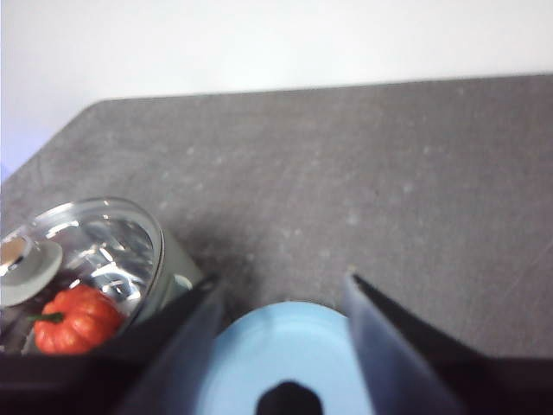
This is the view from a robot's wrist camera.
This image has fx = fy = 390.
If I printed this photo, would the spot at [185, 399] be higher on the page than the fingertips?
No.
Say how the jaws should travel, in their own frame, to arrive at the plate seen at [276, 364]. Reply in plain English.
Relative to the jaws and in their own frame, the plate seen at [276, 364] is 6 millimeters to the left, 230 millimeters down and 206 millimeters forward.
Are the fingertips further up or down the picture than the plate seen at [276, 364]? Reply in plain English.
In the picture, the fingertips appear further up.
